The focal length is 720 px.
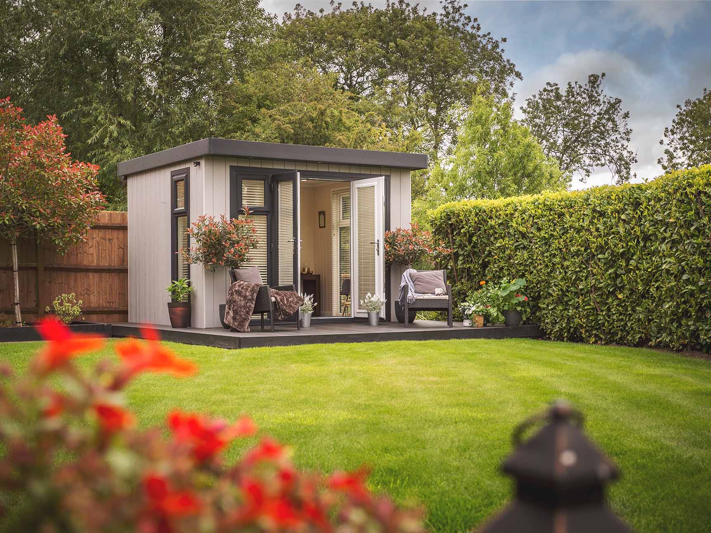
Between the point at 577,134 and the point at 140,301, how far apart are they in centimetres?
2115

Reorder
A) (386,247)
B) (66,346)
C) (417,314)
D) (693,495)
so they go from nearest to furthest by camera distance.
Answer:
(66,346), (693,495), (386,247), (417,314)

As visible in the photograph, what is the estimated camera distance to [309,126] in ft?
60.8

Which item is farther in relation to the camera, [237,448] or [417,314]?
[417,314]

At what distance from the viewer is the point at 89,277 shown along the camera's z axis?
11433mm

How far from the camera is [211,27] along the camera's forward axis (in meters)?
19.4

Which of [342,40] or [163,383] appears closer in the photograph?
[163,383]

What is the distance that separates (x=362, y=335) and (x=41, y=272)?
5278mm

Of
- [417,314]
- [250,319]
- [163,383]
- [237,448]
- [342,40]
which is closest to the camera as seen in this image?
[237,448]

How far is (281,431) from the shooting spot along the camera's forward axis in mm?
4071

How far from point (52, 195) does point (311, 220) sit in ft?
17.5

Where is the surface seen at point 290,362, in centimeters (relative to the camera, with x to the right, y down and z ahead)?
(-62, 92, 695)

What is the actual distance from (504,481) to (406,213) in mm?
8196

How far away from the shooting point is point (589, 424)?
14.1ft

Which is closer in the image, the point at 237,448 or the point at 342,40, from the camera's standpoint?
the point at 237,448

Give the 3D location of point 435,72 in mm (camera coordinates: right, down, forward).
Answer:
(2761, -6683, 24889)

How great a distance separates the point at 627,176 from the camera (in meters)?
28.5

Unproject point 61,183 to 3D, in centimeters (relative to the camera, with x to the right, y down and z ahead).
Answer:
(-405, -114, 987)

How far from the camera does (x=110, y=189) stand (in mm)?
19247

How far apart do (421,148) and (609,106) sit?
878cm

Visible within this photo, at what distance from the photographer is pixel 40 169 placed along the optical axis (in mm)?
9612

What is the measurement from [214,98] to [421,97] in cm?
791

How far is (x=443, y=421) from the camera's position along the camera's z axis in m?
4.36
